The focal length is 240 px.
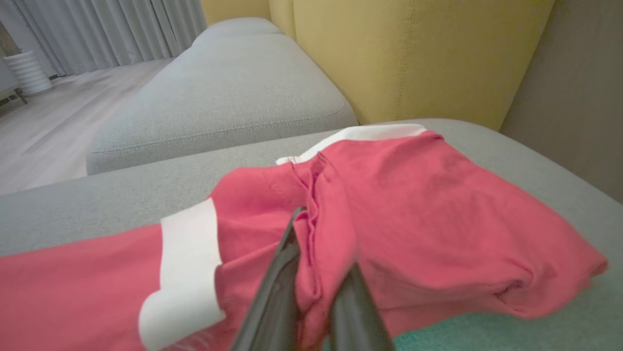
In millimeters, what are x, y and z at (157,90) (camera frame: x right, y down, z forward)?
(-372, -253, 569)

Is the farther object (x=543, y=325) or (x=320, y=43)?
(x=320, y=43)

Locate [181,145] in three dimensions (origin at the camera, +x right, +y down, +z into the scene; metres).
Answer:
(-0.237, -0.091, 0.434)

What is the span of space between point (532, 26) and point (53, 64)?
4.244 m

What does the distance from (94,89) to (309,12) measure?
2266 mm

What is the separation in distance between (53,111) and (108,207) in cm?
238.6

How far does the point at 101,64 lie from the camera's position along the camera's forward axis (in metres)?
2.744

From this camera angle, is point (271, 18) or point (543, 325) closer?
point (543, 325)

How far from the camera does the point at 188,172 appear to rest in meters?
0.265

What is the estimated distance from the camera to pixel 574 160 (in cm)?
41.6

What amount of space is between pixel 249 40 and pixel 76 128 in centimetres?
123.9

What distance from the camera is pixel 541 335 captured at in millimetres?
120

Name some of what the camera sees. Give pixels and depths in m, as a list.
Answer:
- garment (437,220): 0.145 m

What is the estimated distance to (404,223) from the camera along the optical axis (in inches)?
5.52

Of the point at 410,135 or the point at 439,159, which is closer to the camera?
the point at 439,159

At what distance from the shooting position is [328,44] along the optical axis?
0.722 metres

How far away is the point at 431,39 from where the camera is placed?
38.2cm

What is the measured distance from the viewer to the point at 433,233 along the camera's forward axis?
0.448 feet
